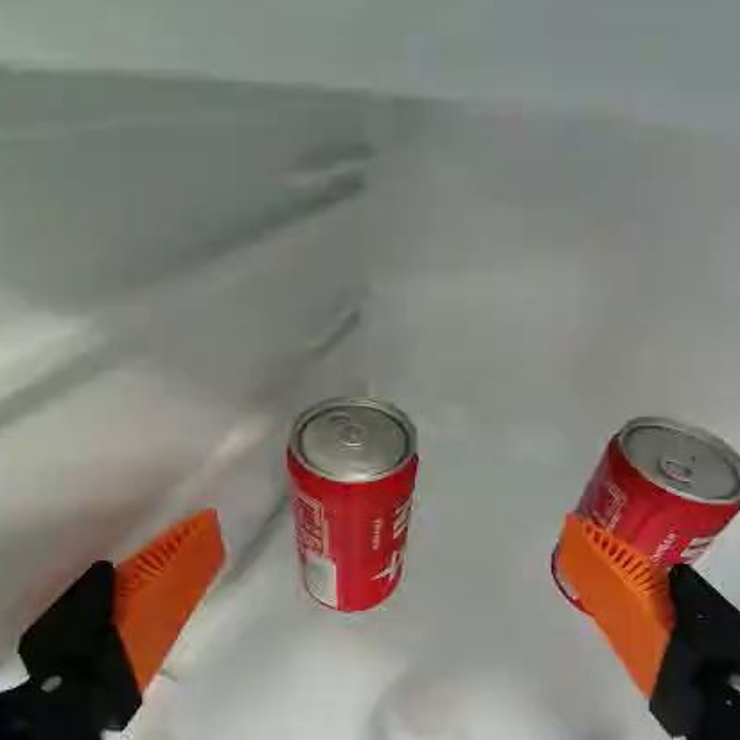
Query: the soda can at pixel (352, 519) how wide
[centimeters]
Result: roughly 5.1 centimeters
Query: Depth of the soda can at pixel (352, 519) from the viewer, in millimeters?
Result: roughly 177 millimeters
